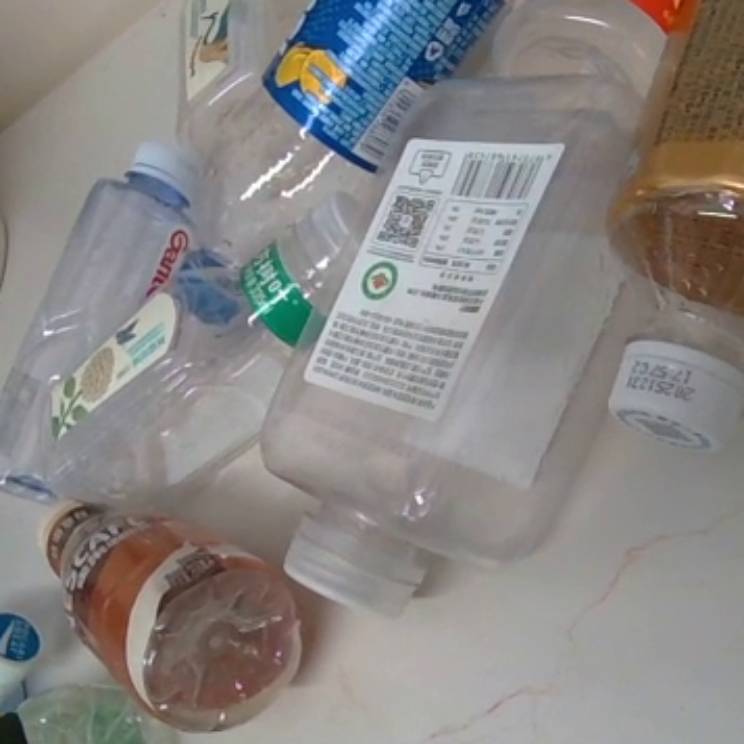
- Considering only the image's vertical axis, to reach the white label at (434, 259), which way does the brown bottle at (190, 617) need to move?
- Up.
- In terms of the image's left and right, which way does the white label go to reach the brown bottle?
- Left.
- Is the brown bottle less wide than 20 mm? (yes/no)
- No.
